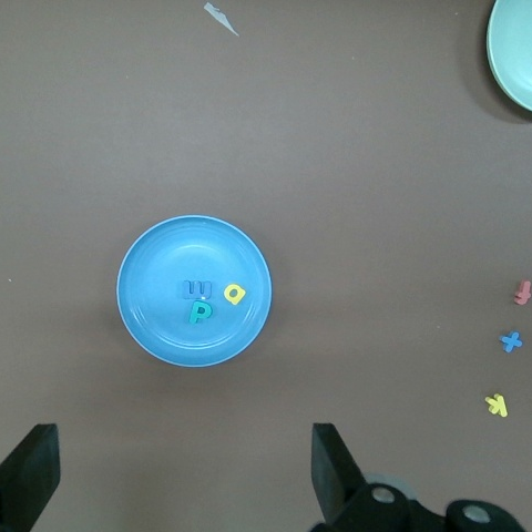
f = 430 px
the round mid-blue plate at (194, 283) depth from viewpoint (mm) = 566
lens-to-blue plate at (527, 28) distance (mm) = 527
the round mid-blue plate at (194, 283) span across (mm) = 196
